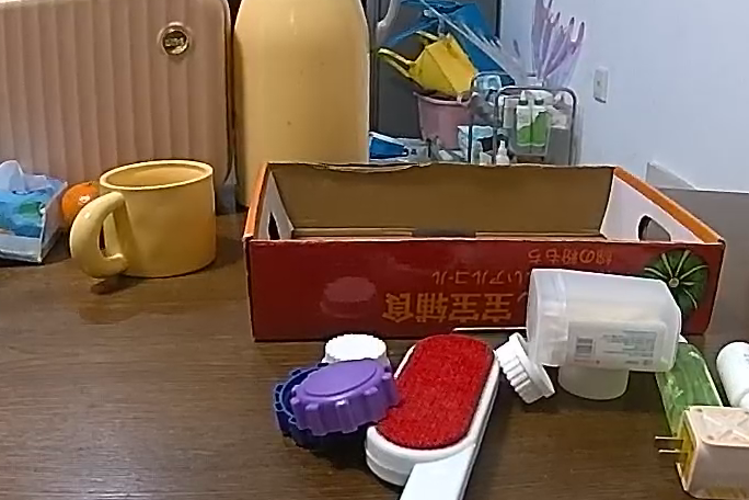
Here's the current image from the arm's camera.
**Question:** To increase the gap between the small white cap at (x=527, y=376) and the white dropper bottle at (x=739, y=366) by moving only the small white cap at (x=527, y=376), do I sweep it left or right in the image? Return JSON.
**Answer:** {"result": "left"}

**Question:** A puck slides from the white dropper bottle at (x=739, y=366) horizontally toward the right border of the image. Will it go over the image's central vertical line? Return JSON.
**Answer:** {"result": "no"}

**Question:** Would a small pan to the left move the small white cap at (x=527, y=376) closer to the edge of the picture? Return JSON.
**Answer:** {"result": "yes"}

